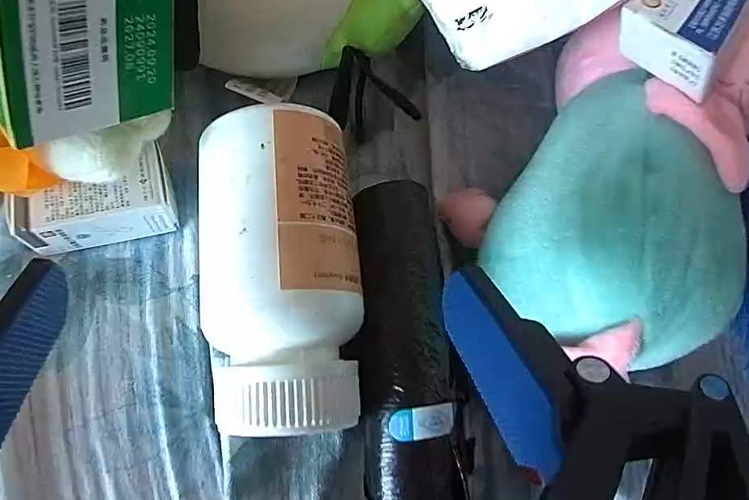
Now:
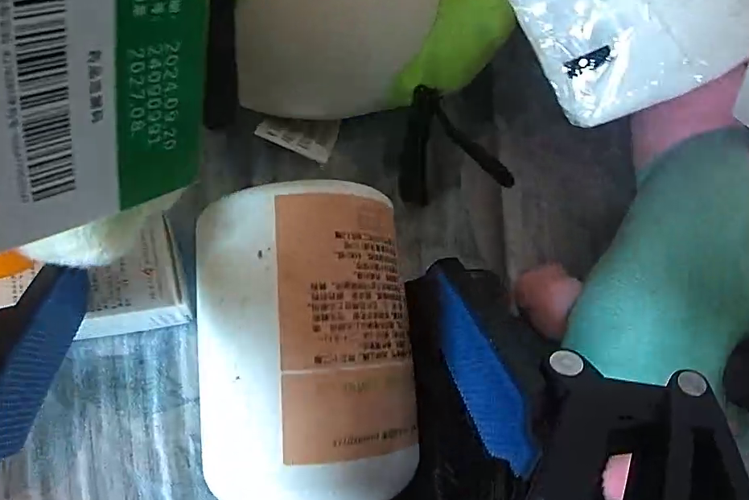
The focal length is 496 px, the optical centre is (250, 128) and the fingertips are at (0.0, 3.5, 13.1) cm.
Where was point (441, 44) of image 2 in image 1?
[360, 14]
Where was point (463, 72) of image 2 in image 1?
[385, 35]
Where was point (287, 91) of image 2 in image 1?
[244, 53]
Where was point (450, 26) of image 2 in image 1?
[367, 0]
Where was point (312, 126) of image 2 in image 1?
[274, 83]
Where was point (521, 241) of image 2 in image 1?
[447, 169]
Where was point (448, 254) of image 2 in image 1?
[382, 179]
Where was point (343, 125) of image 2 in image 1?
[299, 81]
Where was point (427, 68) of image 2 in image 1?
[350, 32]
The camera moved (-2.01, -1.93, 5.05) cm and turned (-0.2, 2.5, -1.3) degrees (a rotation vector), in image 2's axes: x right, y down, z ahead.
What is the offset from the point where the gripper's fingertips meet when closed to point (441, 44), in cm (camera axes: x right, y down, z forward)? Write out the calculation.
In image 1: (360, 14)
Lens distortion: small
Corrected for the turn = (360, 14) rotated by (0.2, -2.5, 1.3) degrees = (340, 15)
Parallax in x = 340 - 441 = -101 px
Pixels from centre = 340 - 250 = 90 px
Depth = (focal length * move right - pixels from centre * move ahead) / parallax = (496 * (-2.01) - 90 * 5.05) / (-101) = (-996.96 - 454.5) / (-101) = -1451.46 / (-101) = 14.4 cm
Right of the camera ~ 5.9 cm
Down from the camera ~ -2.6 cm
Offset = (right, down, depth) - fingertips = (5.9, -2.6, 14.4) - (0.0, 3.5, 13.1) = (5.9, -6.1, 1.3) cm
Between the fingers? no
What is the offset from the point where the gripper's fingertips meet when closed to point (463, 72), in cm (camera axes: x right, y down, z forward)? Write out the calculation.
In image 1: (385, 35)
Lens distortion: too large to triangulate
Depth ~ 14.4 cm
Right of the camera ~ 6.7 cm
Down from the camera ~ -1.8 cm
Offset = (right, down, depth) - fingertips = (6.7, -1.8, 14.4) - (0.0, 3.5, 13.1) = (6.7, -5.3, 1.3) cm
Between the fingers? no
